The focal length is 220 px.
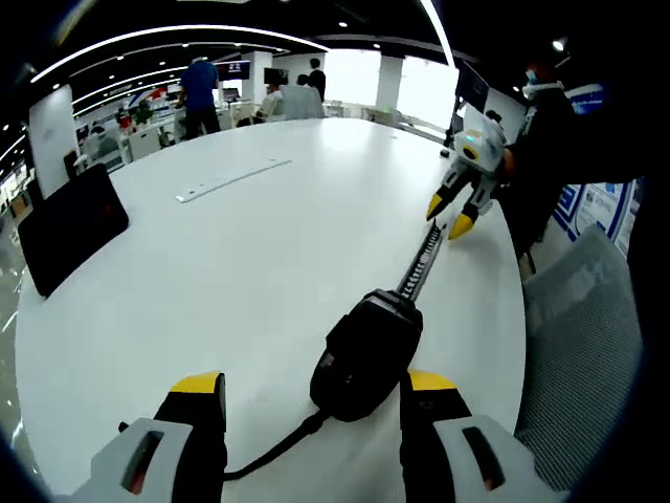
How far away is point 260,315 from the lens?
199 mm

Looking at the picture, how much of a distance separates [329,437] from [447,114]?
5.412 meters

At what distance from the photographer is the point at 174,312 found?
7.20 inches

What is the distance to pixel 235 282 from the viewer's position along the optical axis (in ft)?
0.729

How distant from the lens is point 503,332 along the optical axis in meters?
0.209

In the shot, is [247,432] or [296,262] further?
[296,262]

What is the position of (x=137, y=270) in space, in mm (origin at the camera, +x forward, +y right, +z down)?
(210, -236, 7)

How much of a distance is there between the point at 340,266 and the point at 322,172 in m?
0.306

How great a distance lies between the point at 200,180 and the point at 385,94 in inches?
218.04

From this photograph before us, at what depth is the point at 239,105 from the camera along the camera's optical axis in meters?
2.760

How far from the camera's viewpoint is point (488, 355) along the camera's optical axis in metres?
0.186

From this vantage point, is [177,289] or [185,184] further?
[185,184]

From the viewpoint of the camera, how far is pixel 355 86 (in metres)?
4.123

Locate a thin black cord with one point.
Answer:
(274,450)

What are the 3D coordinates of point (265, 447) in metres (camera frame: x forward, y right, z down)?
(0.115, -0.041, 0.130)

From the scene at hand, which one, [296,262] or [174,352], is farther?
[296,262]

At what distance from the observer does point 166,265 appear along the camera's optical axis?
0.734 ft

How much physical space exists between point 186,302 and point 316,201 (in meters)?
0.260
